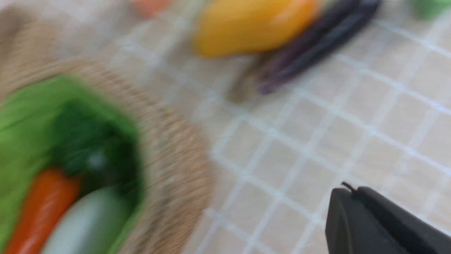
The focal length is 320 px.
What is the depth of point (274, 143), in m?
0.325
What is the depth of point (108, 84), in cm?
22.2
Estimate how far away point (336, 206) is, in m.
0.104
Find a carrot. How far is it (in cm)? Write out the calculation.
Position in the image: (50, 198)
Edges: (22, 206), (57, 223)
Span in pixels = sqrt((57 - 22)**2 + (223 - 206)**2) = 39 px
Physical span ~ 3.3 cm
Distance = focal length * physical span / span in pixels = 320 * 3.3 / 39 = 27.1 cm
